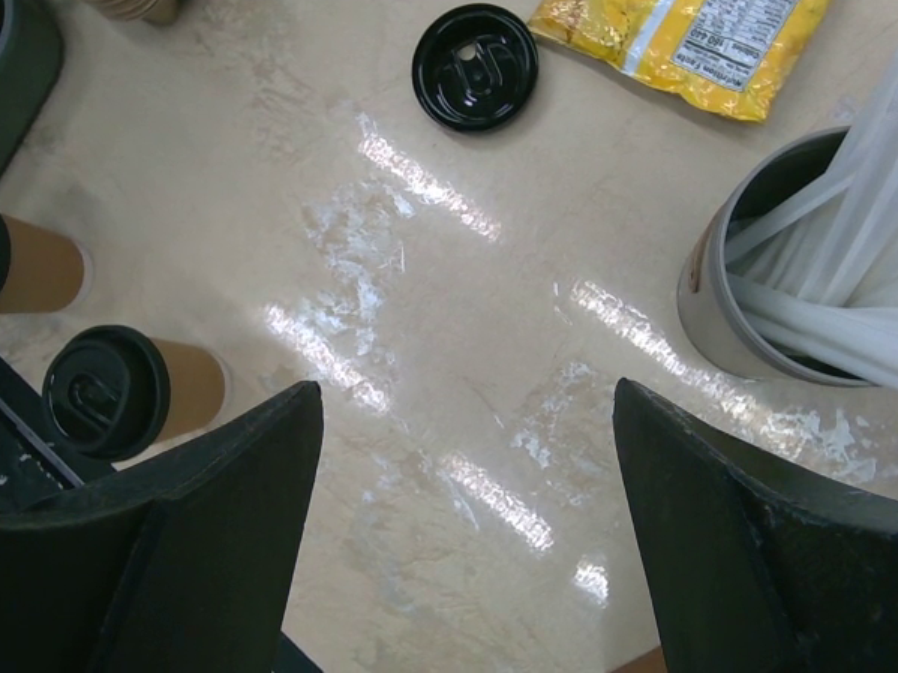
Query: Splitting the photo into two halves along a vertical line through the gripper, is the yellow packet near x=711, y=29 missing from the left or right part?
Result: left
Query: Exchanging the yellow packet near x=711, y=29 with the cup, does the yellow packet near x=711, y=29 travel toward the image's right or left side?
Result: left
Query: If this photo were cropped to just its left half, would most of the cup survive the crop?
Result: yes
